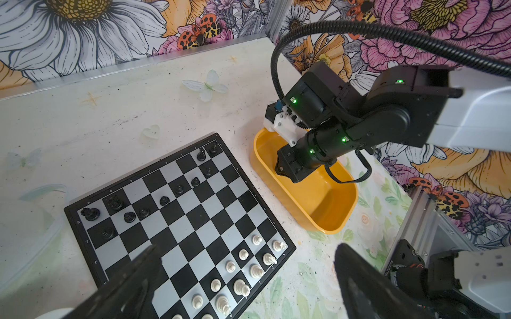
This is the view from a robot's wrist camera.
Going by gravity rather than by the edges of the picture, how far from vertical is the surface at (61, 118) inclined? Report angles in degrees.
90

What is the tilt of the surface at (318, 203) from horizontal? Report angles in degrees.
2

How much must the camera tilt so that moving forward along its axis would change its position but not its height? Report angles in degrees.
58

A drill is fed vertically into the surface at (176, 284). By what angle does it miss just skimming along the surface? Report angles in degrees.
89

